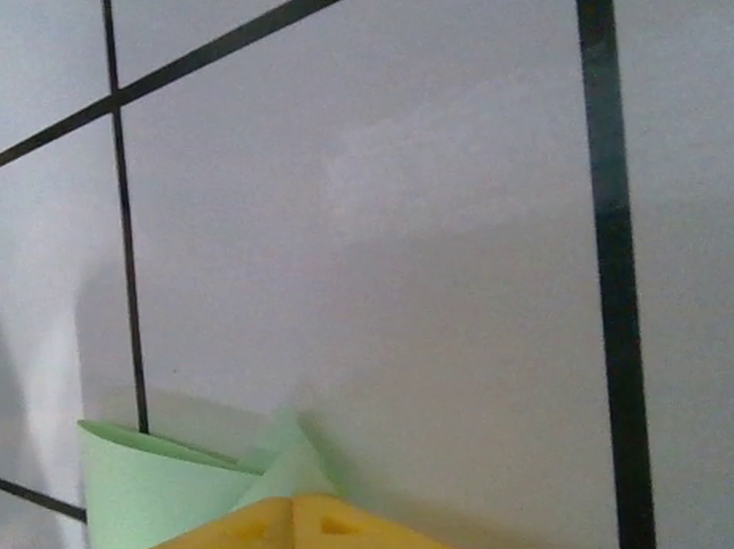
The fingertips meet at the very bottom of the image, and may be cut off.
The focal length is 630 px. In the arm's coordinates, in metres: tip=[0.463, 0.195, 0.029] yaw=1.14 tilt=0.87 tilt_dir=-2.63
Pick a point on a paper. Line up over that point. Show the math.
Paper: at (153, 487)
Going straight down, the gripper lands at: (346, 509)
Error right in the picture: about -0.048 m
Error up in the picture: about -0.004 m
Picture right, in the arm's axes = (cos(yaw), sin(yaw)) = (cos(1.14), sin(1.14)) = (0.418, 0.909)
Picture up, in the arm's axes = (-sin(yaw), cos(yaw)) = (-0.909, 0.418)
Move = error right * picture right + error up * picture up = -0.048 * (0.418, 0.909) + (-0.004) * (-0.909, 0.418) = (-0.016, -0.045) m
New position = tip + move = (0.463, 0.195) + (-0.016, -0.045) = (0.447, 0.150) m
Length of the move = sqrt((-0.016)^2 + (-0.045)^2) = 0.048 m
Lined up before moving (within 0.02 m)? 0.048 >= 0.02, so no
